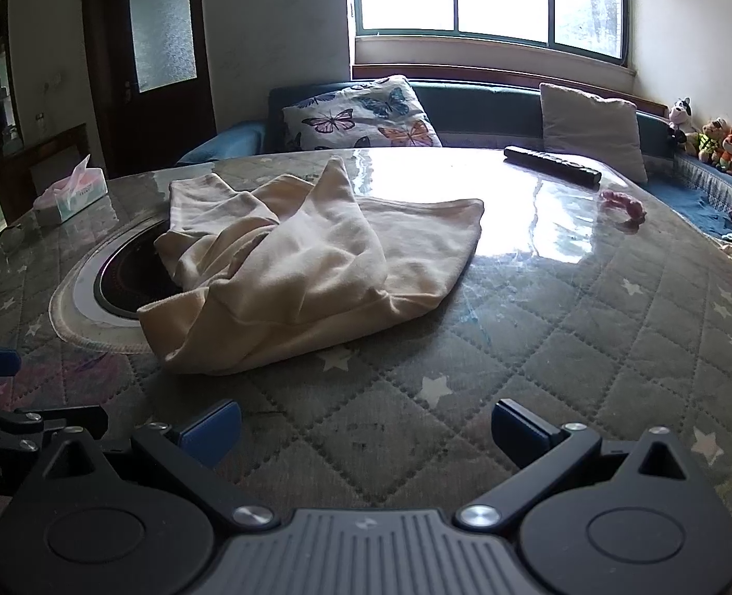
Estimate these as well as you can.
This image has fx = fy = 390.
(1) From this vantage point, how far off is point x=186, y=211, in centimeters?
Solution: 42.9 cm
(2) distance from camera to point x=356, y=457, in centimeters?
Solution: 16.5 cm
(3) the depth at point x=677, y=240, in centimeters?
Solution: 34.4 cm
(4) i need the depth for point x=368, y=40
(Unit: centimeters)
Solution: 211.7 cm
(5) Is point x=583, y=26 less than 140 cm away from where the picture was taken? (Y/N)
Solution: N
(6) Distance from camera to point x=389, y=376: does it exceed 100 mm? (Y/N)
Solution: Y
